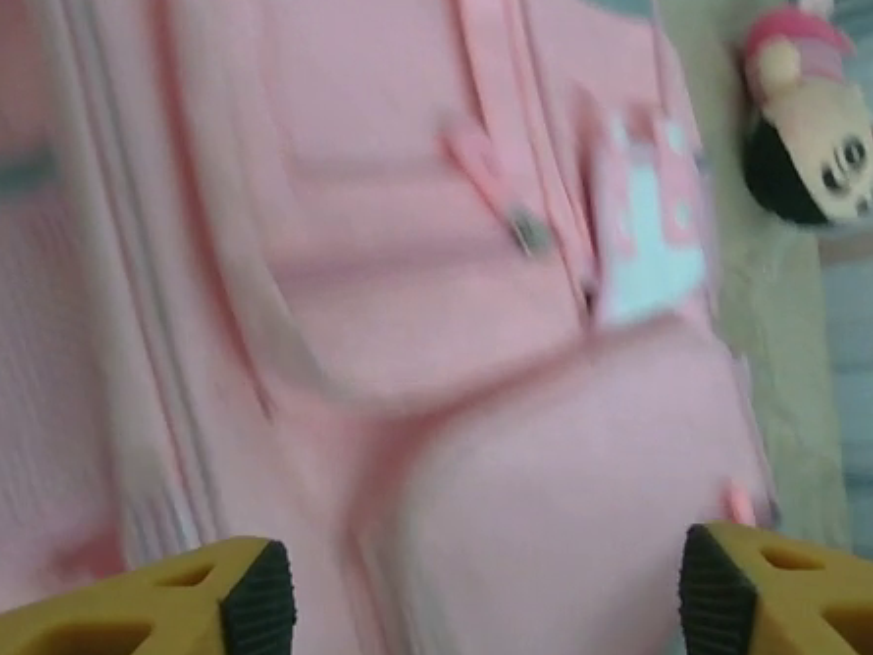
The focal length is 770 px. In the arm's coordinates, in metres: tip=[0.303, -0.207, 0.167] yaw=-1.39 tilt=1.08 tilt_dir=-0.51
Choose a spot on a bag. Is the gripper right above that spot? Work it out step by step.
Bag: pixel (383, 146)
Going straight down, the gripper lands at: (167, 551)
Error right in the image ≈ 0.040 m
Error up in the image ≈ 0.095 m
Image right, in the arm's axes = (cos(yaw), sin(yaw)) = (cos(-1.39), sin(-1.39)) = (0.180, -0.984)
Image up, in the arm's axes = (-sin(yaw), cos(yaw)) = (0.984, 0.180)
Move = error right × image right + error up × image up = 0.040 × (0.180, -0.984) + 0.095 × (0.984, 0.180) = (0.101, -0.022) m
Target = tip + move = (0.303, -0.207) + (0.101, -0.022) = (0.404, -0.229) m
Length of the move = √(0.101² + (-0.022)²) = 0.103 m
Lined up (within 0.02 m)? 0.103 ≥ 0.02, so no
